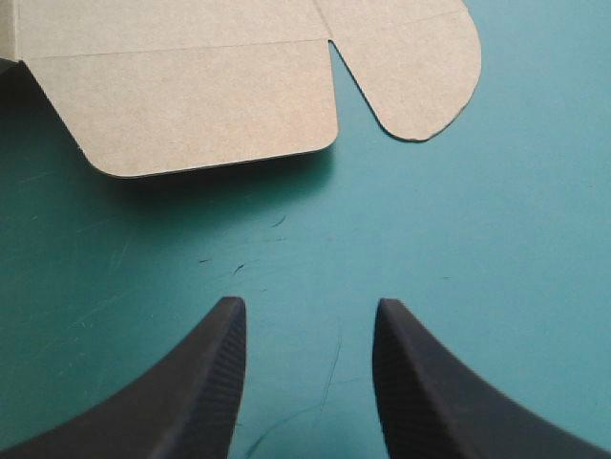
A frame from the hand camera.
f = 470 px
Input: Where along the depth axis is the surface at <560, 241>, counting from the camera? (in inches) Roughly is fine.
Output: 10 inches.
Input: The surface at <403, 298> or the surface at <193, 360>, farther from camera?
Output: The surface at <403, 298>.
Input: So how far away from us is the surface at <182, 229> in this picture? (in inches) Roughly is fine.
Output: 10 inches.
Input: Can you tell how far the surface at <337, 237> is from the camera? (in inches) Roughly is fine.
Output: 10 inches.
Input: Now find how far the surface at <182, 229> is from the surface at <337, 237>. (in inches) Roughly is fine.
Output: 3 inches.
